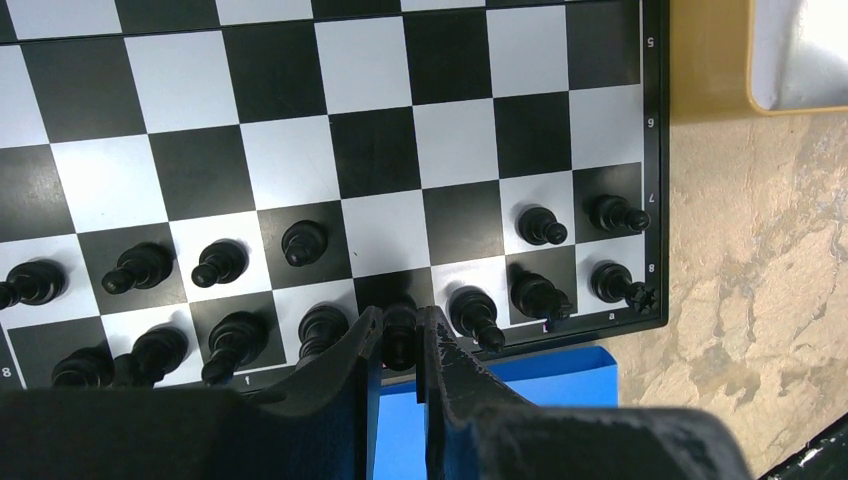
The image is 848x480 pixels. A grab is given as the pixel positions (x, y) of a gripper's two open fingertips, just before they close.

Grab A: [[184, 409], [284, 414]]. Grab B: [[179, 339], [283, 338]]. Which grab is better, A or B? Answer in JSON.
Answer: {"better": "B", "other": "misses"}

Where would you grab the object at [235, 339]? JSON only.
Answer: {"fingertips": [[225, 383], [244, 302]]}

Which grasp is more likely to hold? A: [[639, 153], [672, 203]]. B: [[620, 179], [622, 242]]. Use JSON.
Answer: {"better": "B", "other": "misses"}

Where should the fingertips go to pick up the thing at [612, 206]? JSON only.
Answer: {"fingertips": [[599, 188], [635, 237]]}

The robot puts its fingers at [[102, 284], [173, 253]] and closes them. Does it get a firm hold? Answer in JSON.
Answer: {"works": true}

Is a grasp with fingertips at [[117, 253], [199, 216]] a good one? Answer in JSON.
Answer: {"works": false, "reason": "slips"}

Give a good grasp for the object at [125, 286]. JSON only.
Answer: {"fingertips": [[97, 287], [178, 250]]}

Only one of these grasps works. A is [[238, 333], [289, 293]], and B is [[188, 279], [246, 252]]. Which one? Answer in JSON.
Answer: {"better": "B", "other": "misses"}

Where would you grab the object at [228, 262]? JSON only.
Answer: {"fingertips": [[183, 287], [252, 244]]}

